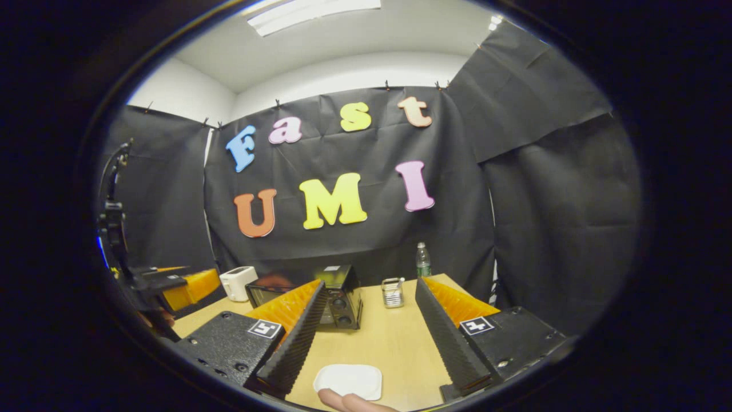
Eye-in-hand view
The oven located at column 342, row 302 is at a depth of 43.2 centimetres.
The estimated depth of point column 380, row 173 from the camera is 100.6 centimetres.
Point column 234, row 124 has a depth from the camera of 106.6 centimetres.
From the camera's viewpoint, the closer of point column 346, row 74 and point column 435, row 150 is point column 435, row 150.
